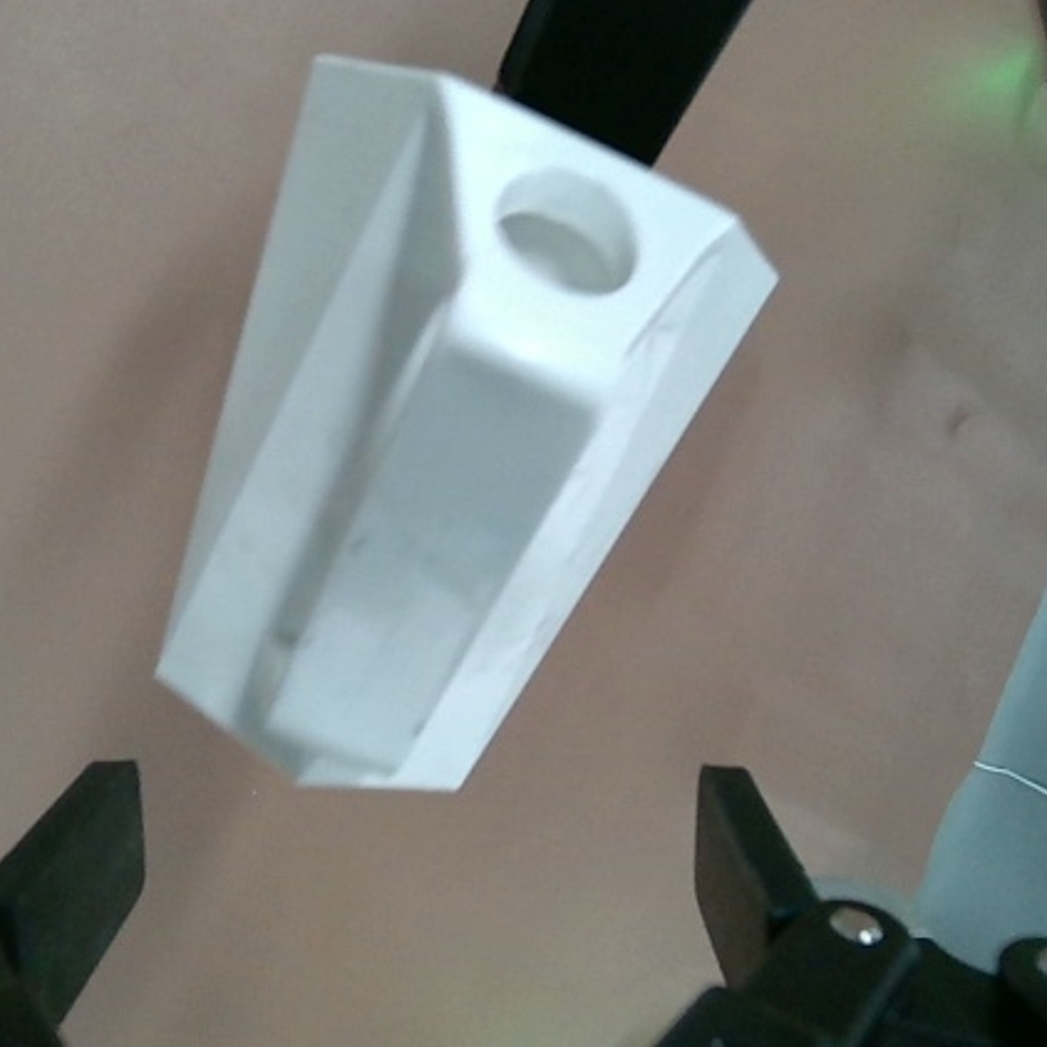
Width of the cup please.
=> ~91 millimeters.
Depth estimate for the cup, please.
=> ~168 millimeters.
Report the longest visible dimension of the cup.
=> ~138 millimeters.
